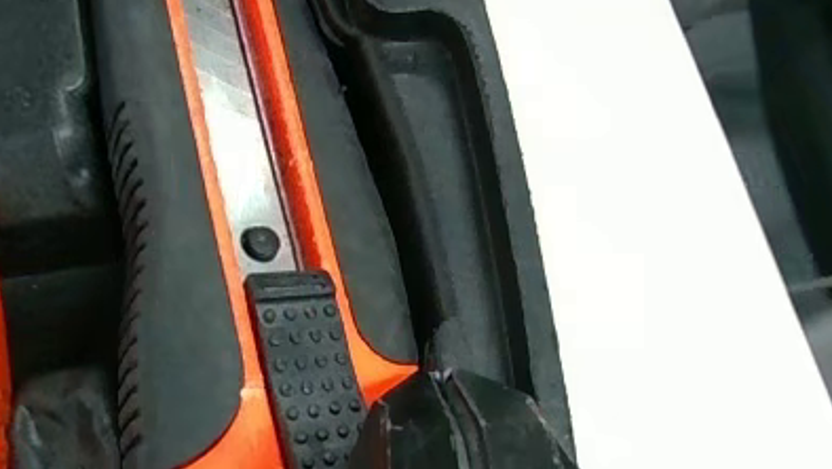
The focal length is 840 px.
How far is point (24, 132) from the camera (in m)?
0.106
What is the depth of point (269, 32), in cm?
11.5
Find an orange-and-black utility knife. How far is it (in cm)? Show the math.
Pixel: (269, 324)
Opposite edges: (125, 317), (403, 296)
Size in pixels = sqrt((403 - 125)**2 + (317 - 296)**2) = 279 px
Physical size ~ 3.4 cm
Depth = focal length * physical size / size in pixels = 840 * 3.4 / 279 = 10.2 cm
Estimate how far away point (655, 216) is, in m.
0.137
